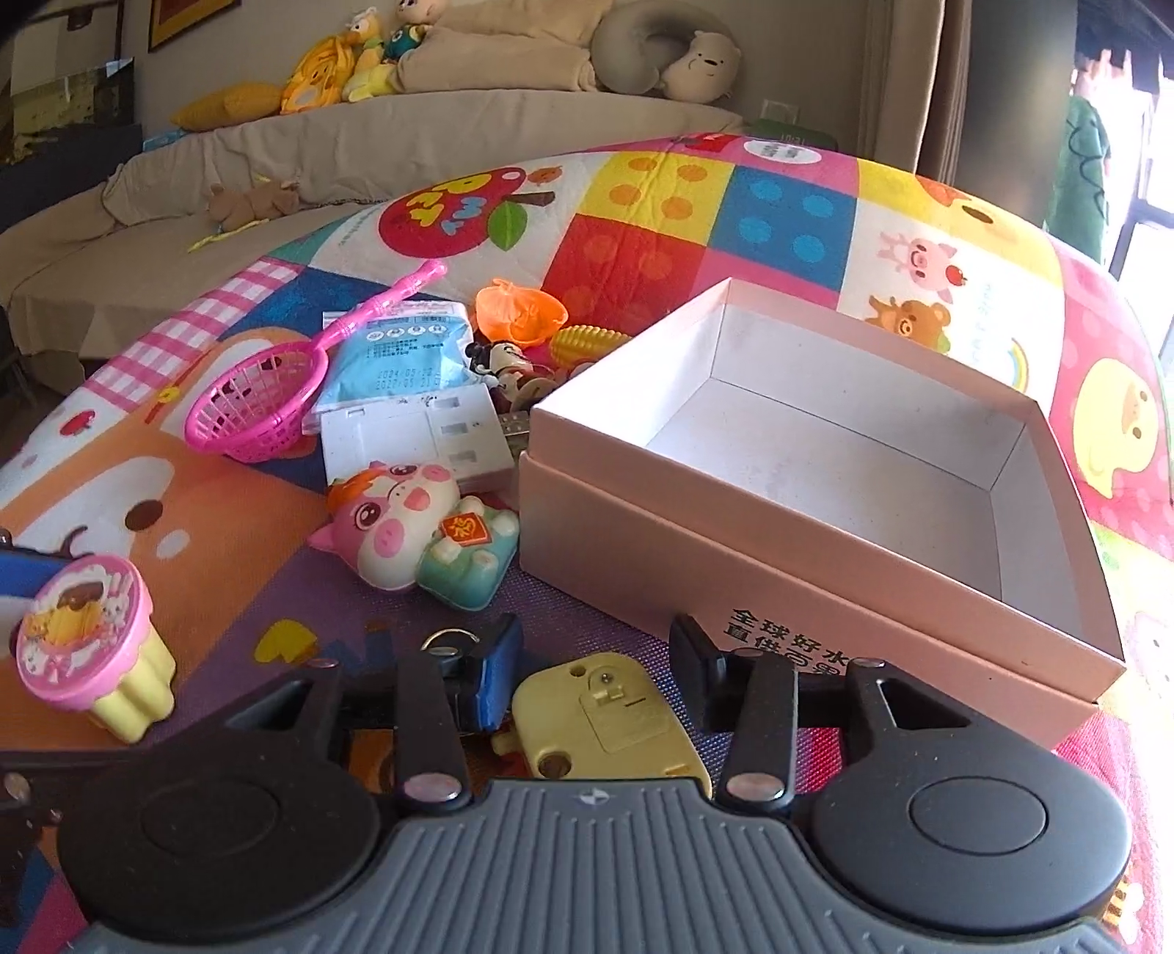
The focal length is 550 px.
Q1. how long the small cartoon toy near (467, 561) is? A rough figure will do.
A1. about 3cm

Q2. 1cm: is the small cartoon toy near (467, 561) wider than that? Return a boolean.
A2. true

Q3. Which of the small cartoon toy near (467, 561) and the yellow toy near (580, 343) is at the front, depth-wise?
A3. the small cartoon toy

Q4. Work out how far the box near (772, 468) is from the camera's viewpoint. A rough figure will do.
A4. about 25cm

